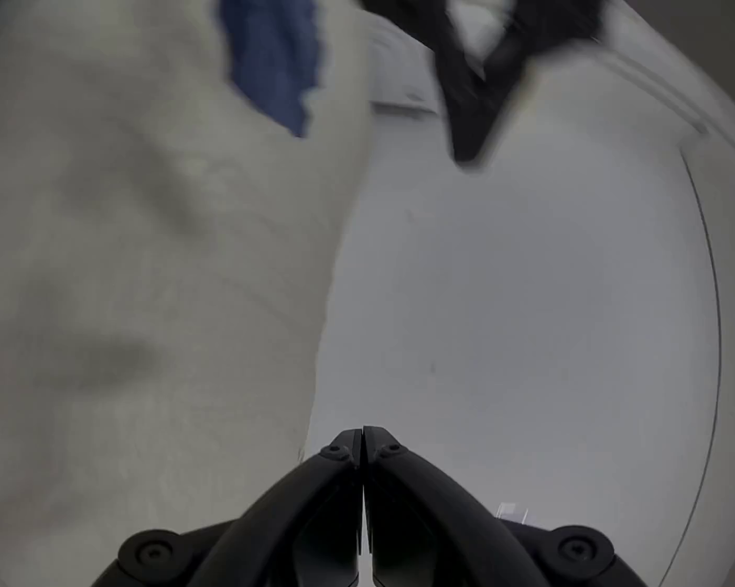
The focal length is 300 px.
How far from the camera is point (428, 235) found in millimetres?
1312

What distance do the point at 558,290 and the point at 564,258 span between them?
178 mm

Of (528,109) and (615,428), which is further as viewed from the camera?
(528,109)

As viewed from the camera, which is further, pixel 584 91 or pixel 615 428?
pixel 584 91

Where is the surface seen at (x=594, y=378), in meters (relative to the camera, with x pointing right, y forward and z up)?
(1.061, 1.090, -0.391)

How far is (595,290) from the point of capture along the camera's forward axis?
1.216 m

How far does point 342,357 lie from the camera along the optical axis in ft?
3.841

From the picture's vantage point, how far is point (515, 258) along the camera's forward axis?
127.3 centimetres

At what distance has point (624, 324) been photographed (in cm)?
115.3

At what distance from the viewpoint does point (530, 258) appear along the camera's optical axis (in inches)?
50.05

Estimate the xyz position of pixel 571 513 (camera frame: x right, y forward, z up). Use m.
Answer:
(0.954, 0.911, -1.021)

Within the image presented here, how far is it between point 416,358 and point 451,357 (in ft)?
0.477

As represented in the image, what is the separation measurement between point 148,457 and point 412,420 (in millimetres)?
990

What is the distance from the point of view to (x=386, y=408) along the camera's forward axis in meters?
1.115

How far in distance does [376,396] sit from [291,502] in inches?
44.42

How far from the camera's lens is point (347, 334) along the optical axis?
3.926ft

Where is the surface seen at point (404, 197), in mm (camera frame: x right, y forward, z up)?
(177, 1362, 455)

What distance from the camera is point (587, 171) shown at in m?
1.425

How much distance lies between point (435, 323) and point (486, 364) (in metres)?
0.276

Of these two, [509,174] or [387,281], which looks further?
[509,174]

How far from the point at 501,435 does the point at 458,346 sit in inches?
16.72
